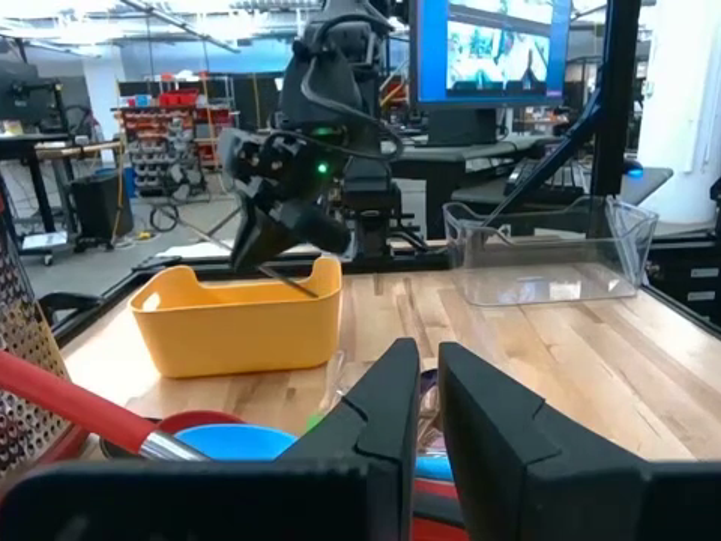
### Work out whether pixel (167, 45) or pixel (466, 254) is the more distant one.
Of pixel (167, 45) and pixel (466, 254), the one sitting further away is pixel (167, 45).

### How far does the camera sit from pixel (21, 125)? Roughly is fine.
Looking through the camera, pixel (21, 125) is about 368 centimeters away.

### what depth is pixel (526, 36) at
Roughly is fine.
The camera sees pixel (526, 36) at a depth of 94 centimeters.

